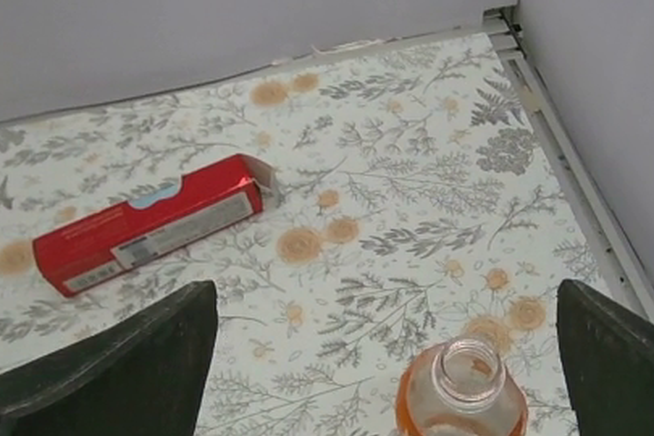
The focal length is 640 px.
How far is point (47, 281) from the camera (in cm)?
51.7
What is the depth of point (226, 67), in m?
0.717
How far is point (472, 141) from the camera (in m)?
0.622
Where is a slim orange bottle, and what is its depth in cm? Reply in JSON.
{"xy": [461, 407], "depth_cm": 28.0}
